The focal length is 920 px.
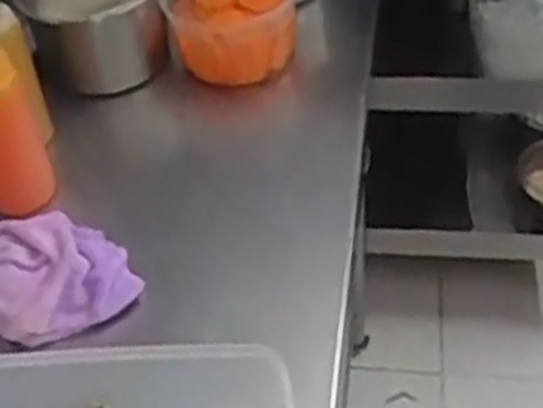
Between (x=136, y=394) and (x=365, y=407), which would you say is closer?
(x=136, y=394)

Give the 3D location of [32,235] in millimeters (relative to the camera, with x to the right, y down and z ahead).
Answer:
(-194, 25, 738)

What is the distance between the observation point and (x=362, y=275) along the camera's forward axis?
5.328ft

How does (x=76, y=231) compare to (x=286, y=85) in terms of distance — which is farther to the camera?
(x=286, y=85)

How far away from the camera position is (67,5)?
100.6 cm

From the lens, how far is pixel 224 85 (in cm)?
94.9

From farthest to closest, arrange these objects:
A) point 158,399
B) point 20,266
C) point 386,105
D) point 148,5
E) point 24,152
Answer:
point 386,105
point 148,5
point 24,152
point 20,266
point 158,399

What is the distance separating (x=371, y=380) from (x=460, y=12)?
64.2 cm

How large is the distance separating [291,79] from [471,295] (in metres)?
0.849

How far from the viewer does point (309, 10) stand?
1.044 meters

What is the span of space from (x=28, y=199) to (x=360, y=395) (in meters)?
0.896

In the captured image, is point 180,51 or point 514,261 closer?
point 180,51

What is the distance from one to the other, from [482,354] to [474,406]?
89 millimetres

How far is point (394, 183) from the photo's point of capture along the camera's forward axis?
1428 millimetres

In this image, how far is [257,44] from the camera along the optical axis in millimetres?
930

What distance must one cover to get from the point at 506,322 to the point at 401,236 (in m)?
0.290

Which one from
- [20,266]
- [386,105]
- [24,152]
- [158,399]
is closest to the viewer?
[158,399]

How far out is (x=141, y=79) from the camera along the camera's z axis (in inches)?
36.84

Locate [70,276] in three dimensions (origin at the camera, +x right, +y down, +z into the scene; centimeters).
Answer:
(-15.8, 5.7, 71.6)

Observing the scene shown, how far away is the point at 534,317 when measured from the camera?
1.696 m

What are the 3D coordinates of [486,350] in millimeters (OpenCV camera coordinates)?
(369, 251, 1596)

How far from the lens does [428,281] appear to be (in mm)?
1648
